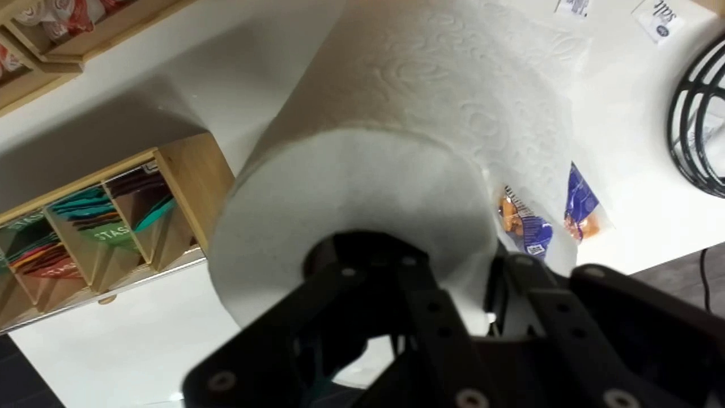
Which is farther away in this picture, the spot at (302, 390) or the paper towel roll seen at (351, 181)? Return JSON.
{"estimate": "paper towel roll seen at (351, 181)"}

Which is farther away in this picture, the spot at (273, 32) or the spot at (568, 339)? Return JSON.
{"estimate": "spot at (273, 32)"}

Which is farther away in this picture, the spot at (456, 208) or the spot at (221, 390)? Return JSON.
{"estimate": "spot at (456, 208)"}

